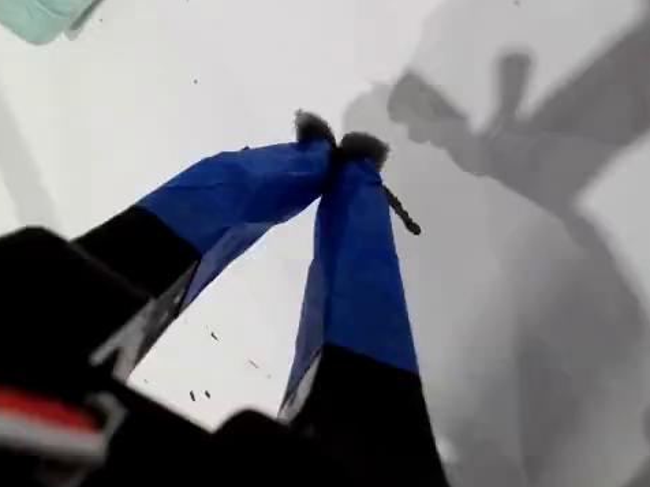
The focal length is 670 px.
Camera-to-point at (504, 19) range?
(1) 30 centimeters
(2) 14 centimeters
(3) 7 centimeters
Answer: (2) 14 centimeters
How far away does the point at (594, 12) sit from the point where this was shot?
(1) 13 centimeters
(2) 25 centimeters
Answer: (1) 13 centimeters
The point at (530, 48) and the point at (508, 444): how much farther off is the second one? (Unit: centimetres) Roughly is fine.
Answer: 3 centimeters
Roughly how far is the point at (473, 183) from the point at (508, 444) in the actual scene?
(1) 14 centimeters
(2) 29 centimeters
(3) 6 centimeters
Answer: (3) 6 centimeters
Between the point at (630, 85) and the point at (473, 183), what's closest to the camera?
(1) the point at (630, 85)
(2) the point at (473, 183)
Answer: (1) the point at (630, 85)
